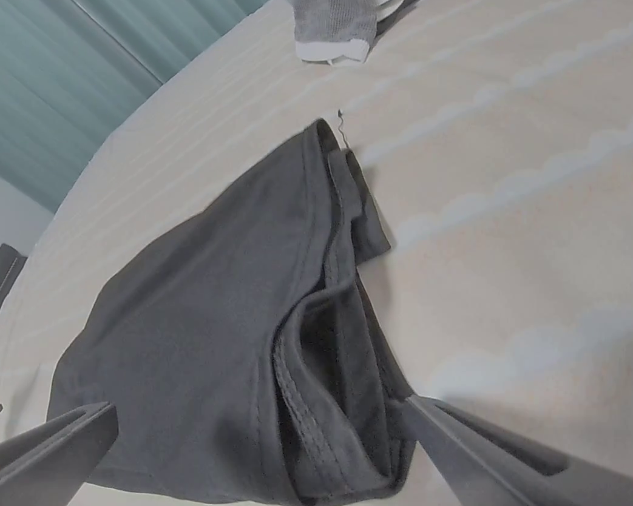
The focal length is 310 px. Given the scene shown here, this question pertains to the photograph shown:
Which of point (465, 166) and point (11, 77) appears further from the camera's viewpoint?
point (11, 77)

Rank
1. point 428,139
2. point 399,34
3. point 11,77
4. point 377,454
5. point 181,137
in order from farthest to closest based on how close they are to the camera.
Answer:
point 11,77, point 181,137, point 399,34, point 428,139, point 377,454

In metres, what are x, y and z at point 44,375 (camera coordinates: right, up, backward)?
(-0.355, -0.169, -0.304)

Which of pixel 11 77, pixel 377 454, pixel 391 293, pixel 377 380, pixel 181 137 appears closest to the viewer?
pixel 377 454

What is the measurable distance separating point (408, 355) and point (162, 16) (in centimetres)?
176.7

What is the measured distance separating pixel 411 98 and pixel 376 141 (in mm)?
48

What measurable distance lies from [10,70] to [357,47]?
2.177 meters

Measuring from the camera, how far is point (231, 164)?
0.315 metres

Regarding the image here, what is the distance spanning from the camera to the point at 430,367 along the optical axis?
0.123 meters

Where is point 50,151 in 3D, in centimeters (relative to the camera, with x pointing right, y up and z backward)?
(-180.5, 72.2, -162.6)

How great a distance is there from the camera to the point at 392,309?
0.477ft

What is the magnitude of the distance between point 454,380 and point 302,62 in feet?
1.326

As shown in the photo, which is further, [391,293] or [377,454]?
[391,293]

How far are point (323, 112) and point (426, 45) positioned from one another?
4.53 inches

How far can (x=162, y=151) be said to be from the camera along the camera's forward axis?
0.506 m

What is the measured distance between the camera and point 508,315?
4.66 inches

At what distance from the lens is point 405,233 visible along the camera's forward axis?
0.542ft

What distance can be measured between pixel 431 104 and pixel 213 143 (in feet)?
0.910

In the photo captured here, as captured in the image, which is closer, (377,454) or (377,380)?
(377,454)

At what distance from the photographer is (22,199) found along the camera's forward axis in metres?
1.804

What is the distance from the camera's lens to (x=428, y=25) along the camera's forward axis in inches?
10.70

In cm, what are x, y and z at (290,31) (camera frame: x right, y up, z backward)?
(-3.3, 40.7, -50.8)

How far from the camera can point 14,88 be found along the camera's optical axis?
121.8 cm
